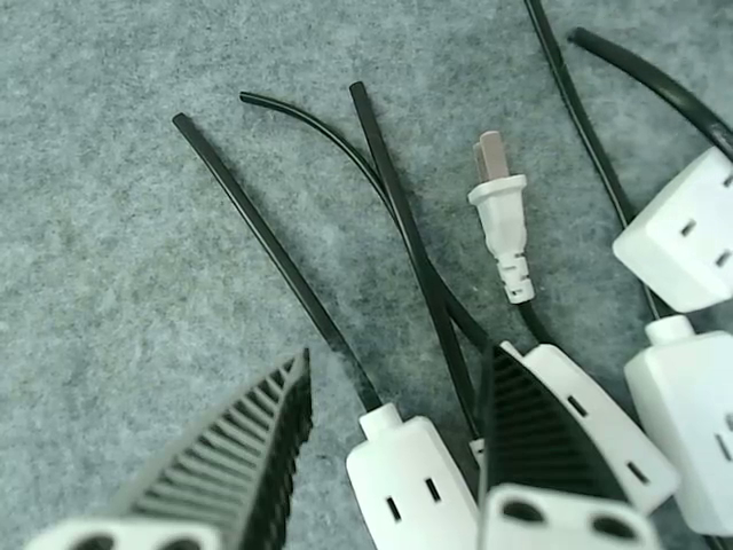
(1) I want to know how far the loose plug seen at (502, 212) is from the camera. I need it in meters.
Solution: about 0.165 m
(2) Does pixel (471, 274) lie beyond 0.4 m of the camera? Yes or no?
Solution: no
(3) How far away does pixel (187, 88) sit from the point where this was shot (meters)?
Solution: about 0.202 m
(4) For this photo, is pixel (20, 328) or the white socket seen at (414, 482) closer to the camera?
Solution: the white socket seen at (414, 482)
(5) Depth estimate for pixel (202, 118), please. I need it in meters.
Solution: about 0.200 m
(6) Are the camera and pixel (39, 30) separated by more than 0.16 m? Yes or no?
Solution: yes
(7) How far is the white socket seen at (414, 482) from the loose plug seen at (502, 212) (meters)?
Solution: about 0.087 m
